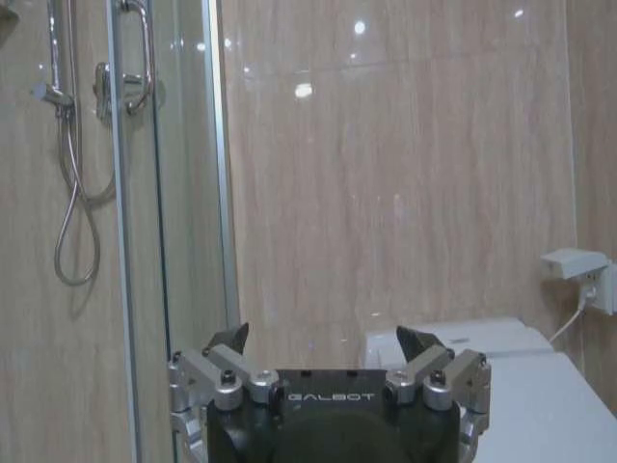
Q: distance from camera to the shower door at <159, 193>? Roughly is fine.
A: 22 in
Q: Which is further into the scene, the surface at <194, 47> or the surface at <125, 204>?
A: the surface at <194, 47>
Q: how far the surface at <43, 183> from the shower door at <159, 193>
Roughly is fine.
A: 27 in
Q: I want to know how far the surface at <48, 123> is from the camera. Roughly is fine.
A: 38 in
Q: I need the actual distance from the surface at <295, 267> to the surface at <51, 243>, not the on-screen one. Roughly is fine.
A: 29 in
Q: How much distance lies between the surface at <253, 56> and the surface at <48, 123>, point to point? Roughly is fine.
A: 26 in
Q: How far does the camera sit from the surface at <43, 183>? Roughly is fine.
A: 38 in
Q: Given 20 in, is the surface at <51, 243> nearer the camera than that?
A: no
